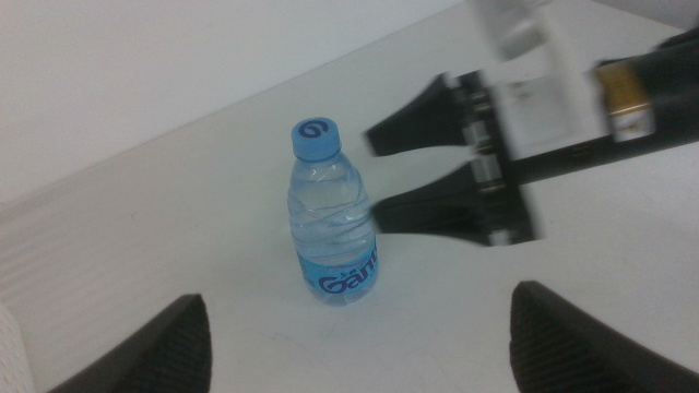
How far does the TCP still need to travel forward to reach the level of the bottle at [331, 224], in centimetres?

22.0 cm

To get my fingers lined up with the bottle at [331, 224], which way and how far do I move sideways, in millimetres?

16 mm left

